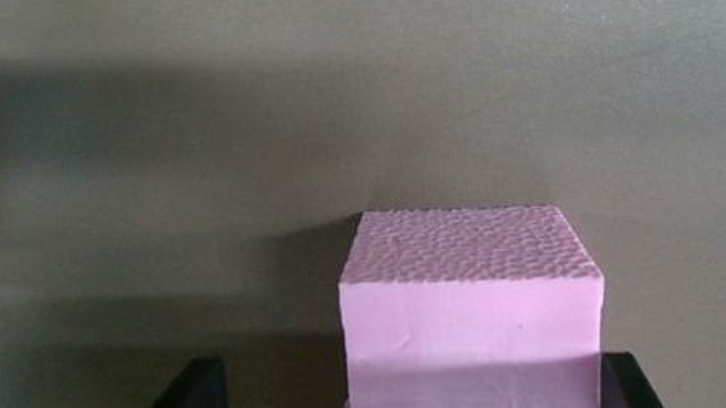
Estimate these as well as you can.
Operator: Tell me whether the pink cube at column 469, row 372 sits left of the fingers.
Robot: No.
